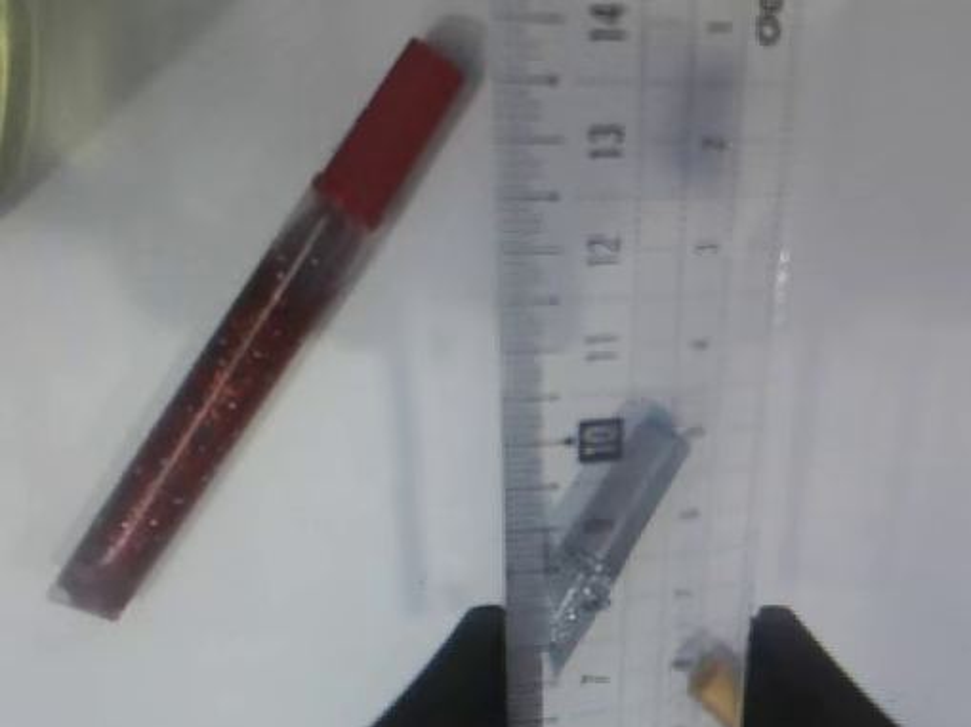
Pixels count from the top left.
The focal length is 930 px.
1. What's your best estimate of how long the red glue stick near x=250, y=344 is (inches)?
5.0 in.
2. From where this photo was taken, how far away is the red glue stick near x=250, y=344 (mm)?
175 mm.
